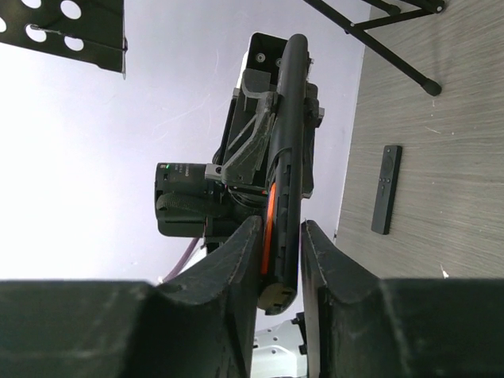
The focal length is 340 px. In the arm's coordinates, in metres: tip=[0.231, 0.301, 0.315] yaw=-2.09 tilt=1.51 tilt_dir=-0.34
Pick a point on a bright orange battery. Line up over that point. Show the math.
Bright orange battery: pixel (268, 223)
Where the gripper would land: right of the picture
Gap right in the picture: about 0.011 m (measured parallel to the ground, though from here the point appears left of the landing spot)
Gap up in the picture: about -0.004 m
Picture right, in the arm's axes = (cos(yaw), sin(yaw)) = (cos(-2.09), sin(-2.09)) = (-0.496, -0.868)
Picture up, in the arm's axes = (-sin(yaw), cos(yaw)) = (0.868, -0.496)
Move = gap right * picture right + gap up * picture up = 0.011 * (-0.496, -0.868) + (-0.004) * (0.868, -0.496) = (-0.009, -0.008) m
Goal = tip + move = (0.231, 0.301) + (-0.009, -0.008) = (0.222, 0.293) m
Length of the move = sqrt((-0.009)^2 + (-0.008)^2) = 0.012 m
Lined up already (within 0.02 m)? 0.012 < 0.02, so yes
